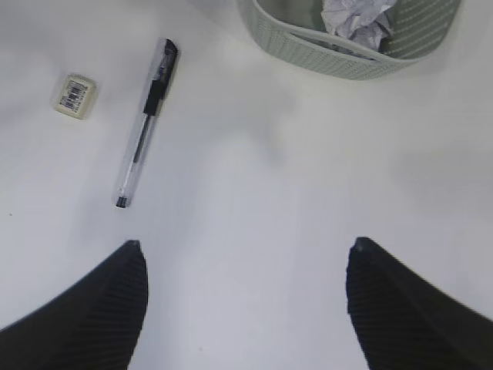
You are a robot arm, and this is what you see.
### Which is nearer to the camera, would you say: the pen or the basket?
basket

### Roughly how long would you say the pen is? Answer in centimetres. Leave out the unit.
15.0

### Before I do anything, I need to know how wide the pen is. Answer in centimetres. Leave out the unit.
1.7

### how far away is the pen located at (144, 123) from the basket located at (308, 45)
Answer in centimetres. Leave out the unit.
15.3

